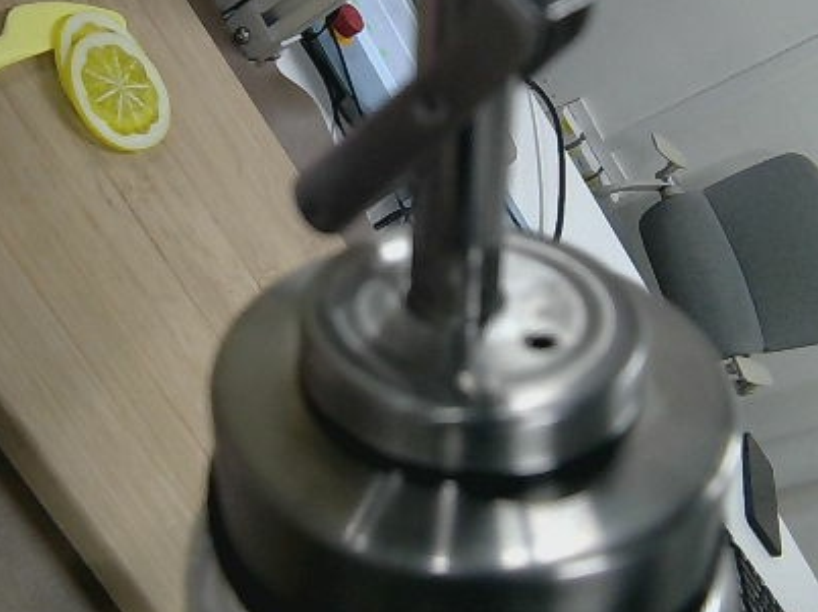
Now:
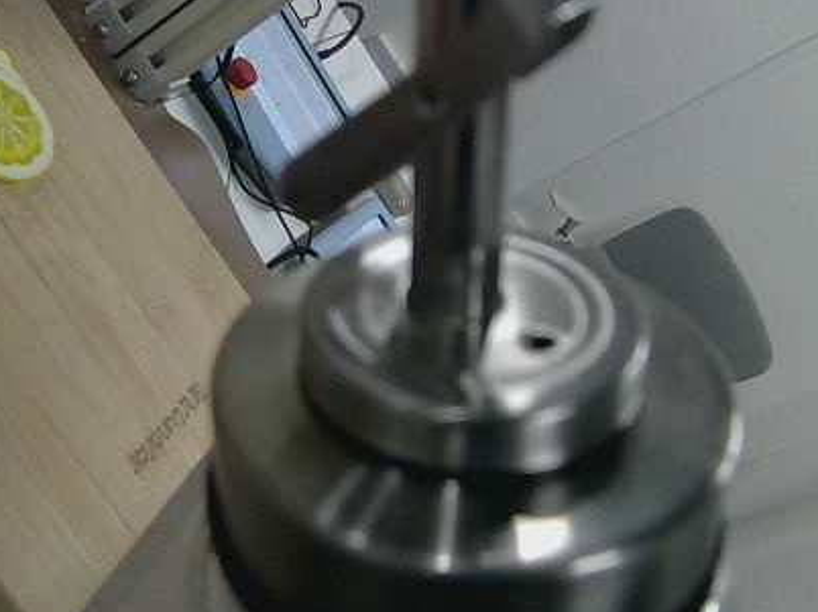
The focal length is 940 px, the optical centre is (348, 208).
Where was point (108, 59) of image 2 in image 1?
[221, 16]
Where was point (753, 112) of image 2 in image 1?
out of view
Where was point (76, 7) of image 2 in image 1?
out of view
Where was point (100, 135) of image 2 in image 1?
[214, 98]
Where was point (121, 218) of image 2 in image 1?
[235, 186]
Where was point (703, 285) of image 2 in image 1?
[809, 235]
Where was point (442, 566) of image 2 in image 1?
moved
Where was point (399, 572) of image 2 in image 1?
moved
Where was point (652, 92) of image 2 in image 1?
[765, 30]
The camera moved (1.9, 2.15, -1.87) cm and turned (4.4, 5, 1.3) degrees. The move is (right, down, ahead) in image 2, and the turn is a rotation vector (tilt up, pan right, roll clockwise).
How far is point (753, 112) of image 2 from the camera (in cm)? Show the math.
Match in image 1: out of view, so can't triangulate
Estimated depth ~ 228.8 cm
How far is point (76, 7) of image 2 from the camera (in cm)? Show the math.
Match in image 1: out of view, so can't triangulate
Estimated depth ~ 56.2 cm
